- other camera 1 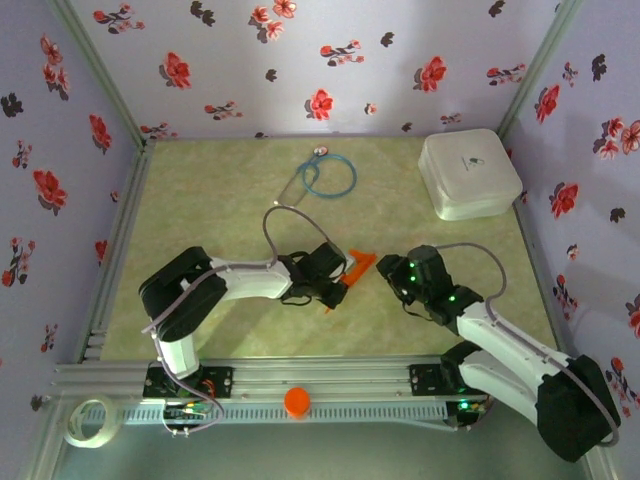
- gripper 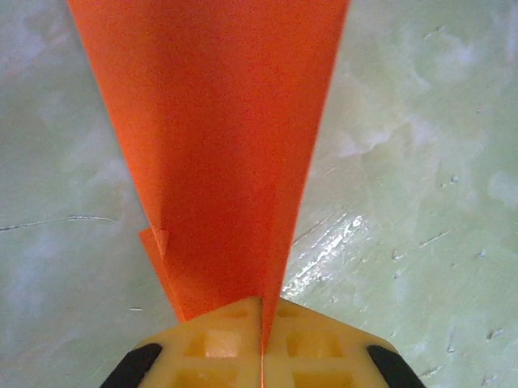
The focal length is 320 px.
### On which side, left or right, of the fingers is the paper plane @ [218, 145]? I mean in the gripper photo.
left

